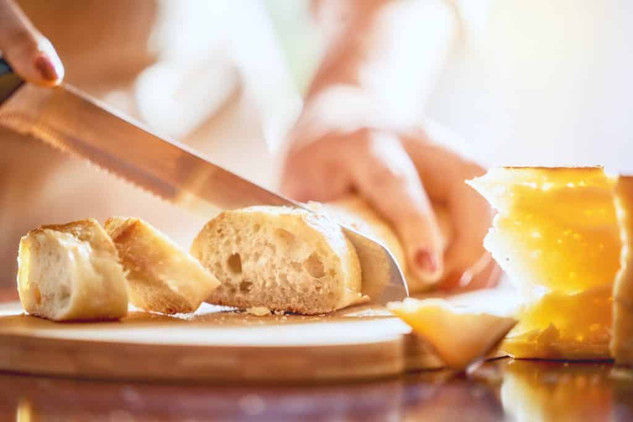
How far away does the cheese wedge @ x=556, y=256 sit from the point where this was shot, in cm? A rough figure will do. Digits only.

49

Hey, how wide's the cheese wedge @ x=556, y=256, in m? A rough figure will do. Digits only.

0.05

